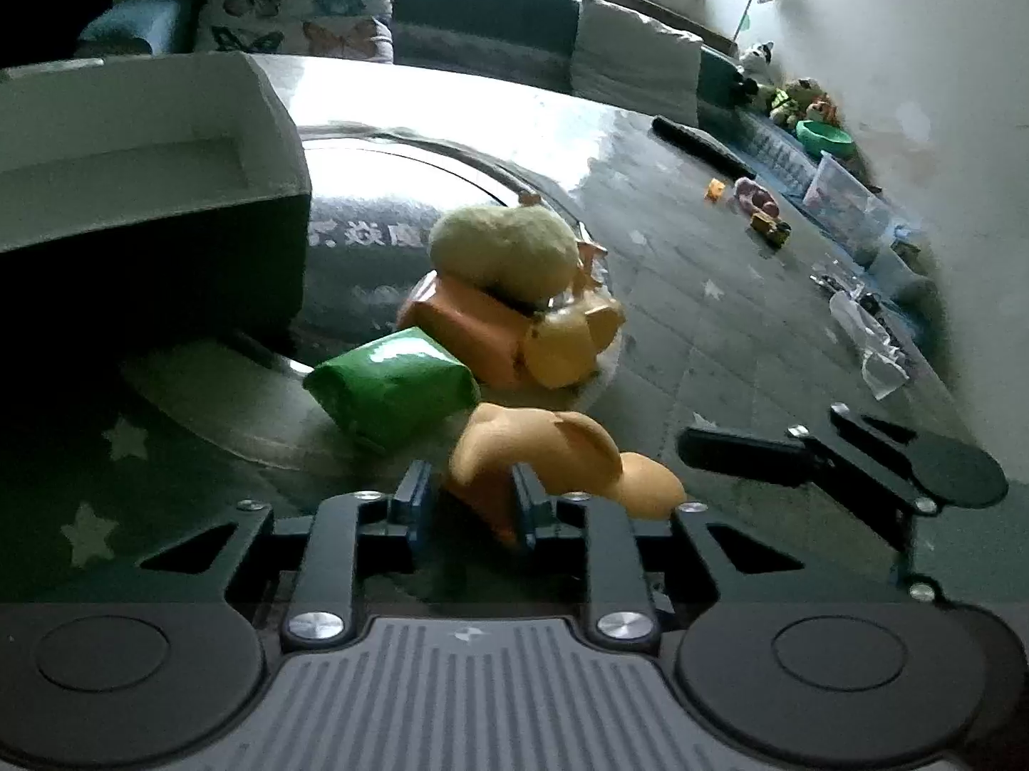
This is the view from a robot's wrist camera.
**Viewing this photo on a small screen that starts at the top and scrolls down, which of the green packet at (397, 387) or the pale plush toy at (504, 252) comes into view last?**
The green packet.

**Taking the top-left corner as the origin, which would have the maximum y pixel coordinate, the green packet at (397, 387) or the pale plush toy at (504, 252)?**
The green packet.

